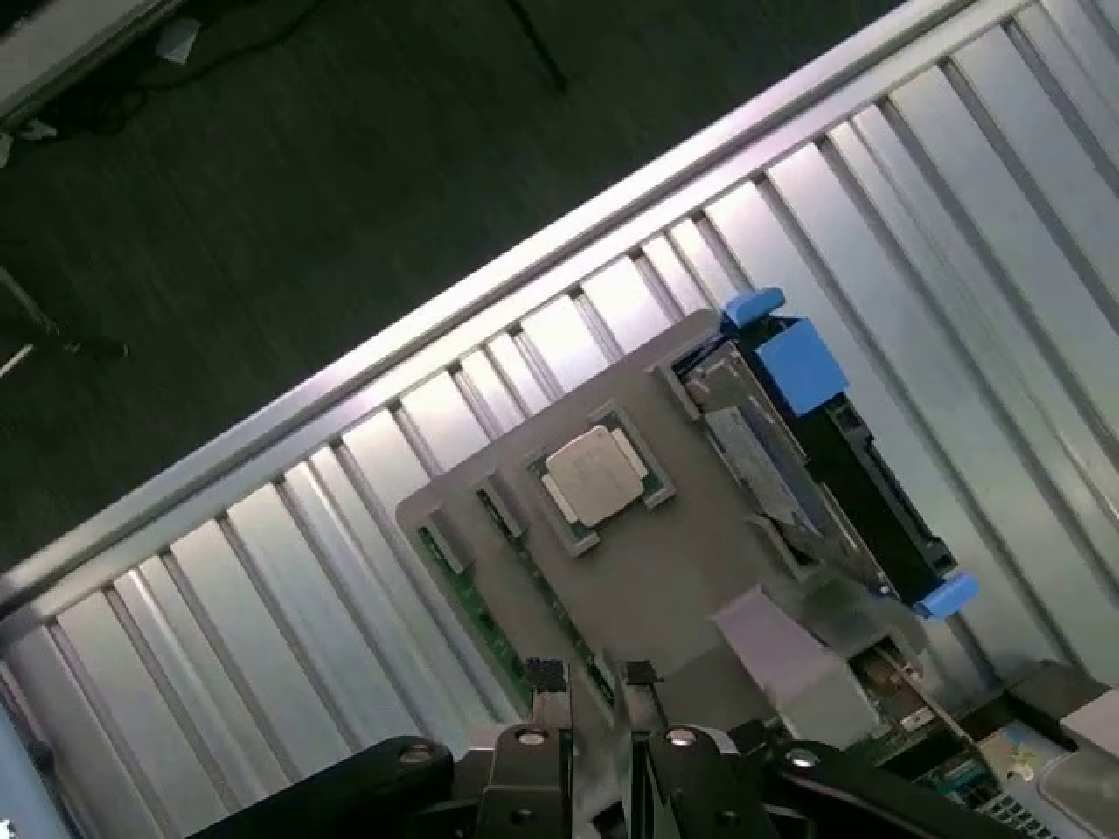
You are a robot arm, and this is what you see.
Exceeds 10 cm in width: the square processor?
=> nope
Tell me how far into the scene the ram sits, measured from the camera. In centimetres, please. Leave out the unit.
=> 35.7
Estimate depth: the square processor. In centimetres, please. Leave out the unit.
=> 35.9
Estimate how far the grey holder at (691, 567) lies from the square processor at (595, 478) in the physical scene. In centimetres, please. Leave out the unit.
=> 7.1
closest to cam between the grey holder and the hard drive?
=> hard drive
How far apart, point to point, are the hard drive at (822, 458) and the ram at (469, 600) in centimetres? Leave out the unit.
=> 20.5
